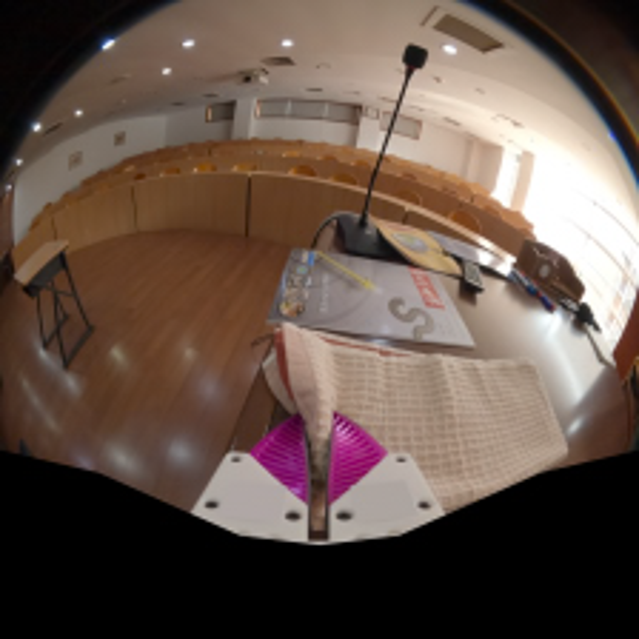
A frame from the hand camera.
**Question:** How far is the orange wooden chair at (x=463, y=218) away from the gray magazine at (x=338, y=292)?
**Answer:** ~107.2 inches

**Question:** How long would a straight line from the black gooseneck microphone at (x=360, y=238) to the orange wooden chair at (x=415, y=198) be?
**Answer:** About 91.9 inches.

